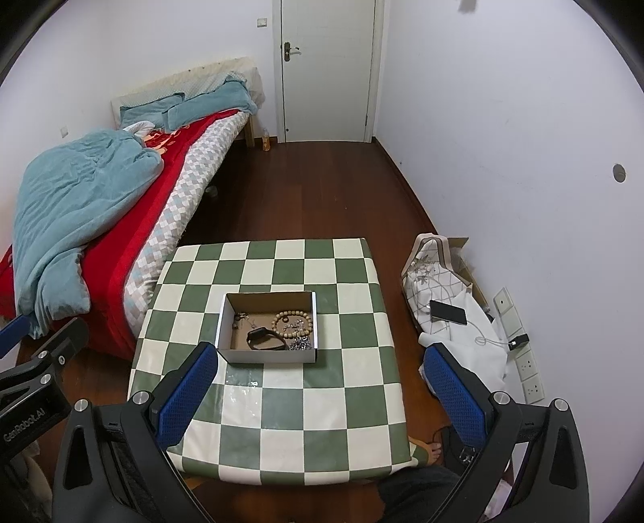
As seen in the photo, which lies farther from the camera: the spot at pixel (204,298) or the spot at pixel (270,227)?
The spot at pixel (270,227).
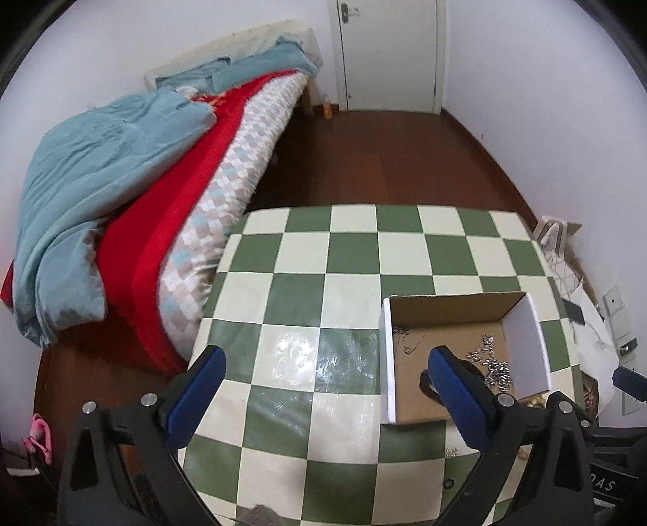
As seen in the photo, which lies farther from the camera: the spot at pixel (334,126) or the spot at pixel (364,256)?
The spot at pixel (334,126).
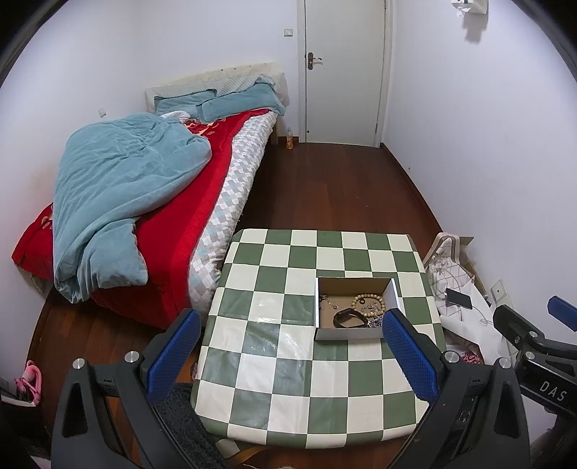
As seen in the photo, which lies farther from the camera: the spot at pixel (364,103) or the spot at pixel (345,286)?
The spot at pixel (364,103).
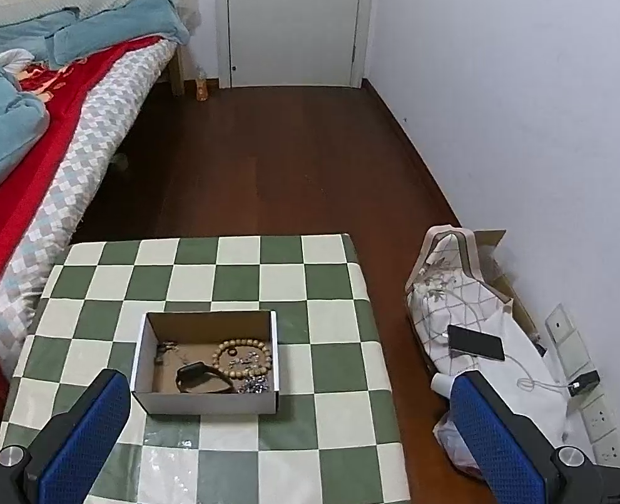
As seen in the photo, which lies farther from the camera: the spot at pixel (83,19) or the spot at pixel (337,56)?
The spot at pixel (337,56).
